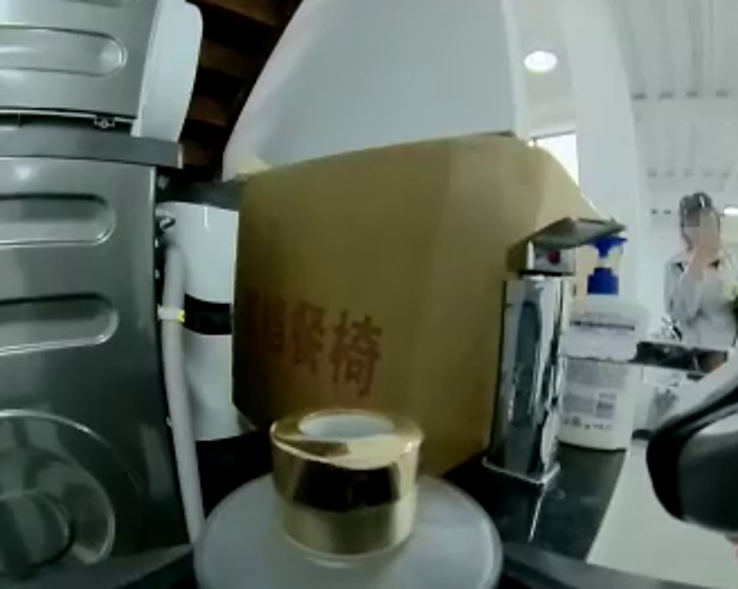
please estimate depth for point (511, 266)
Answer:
24.2 cm.
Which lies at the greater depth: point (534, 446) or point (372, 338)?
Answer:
Point (372, 338).
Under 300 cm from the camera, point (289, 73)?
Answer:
Yes.
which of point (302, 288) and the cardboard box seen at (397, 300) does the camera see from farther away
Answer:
Point (302, 288).
